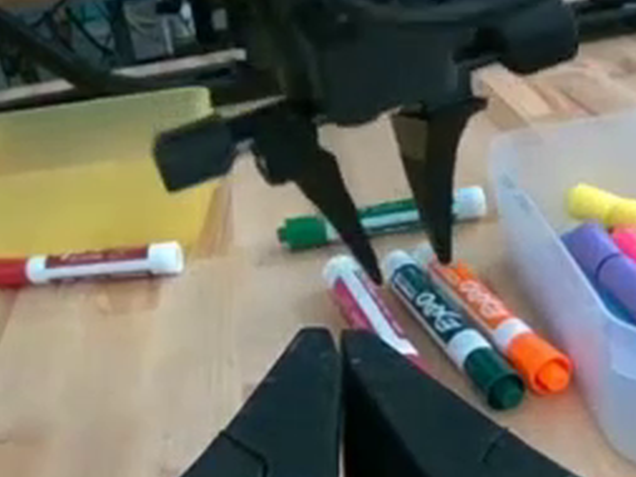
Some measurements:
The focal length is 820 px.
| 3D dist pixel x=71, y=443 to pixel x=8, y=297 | 6 inches. |
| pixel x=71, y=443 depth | 14 inches. |
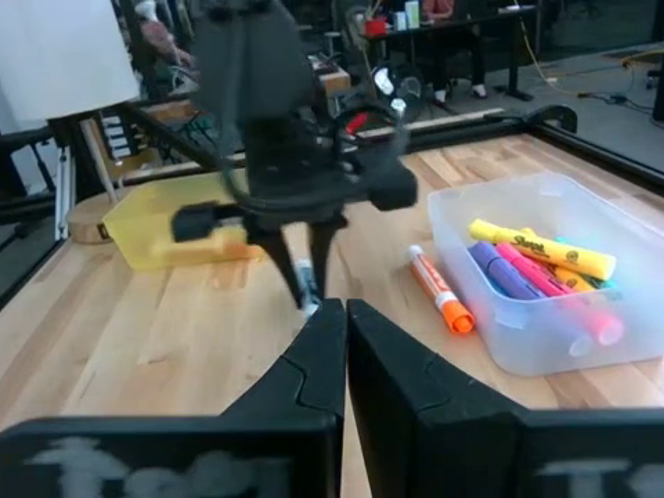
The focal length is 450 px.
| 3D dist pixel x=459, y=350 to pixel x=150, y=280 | 13 inches. |
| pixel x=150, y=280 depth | 19 inches. |
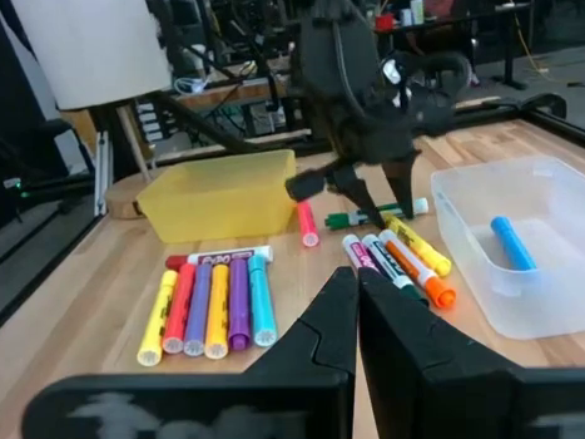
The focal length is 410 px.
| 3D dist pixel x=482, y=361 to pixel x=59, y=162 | 153 inches. |
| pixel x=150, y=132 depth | 29 inches. |
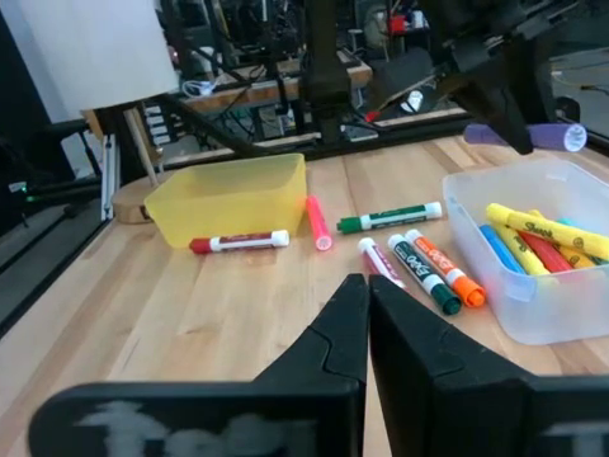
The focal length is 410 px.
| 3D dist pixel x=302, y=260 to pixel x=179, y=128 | 18 inches. |
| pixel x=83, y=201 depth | 32 inches. |
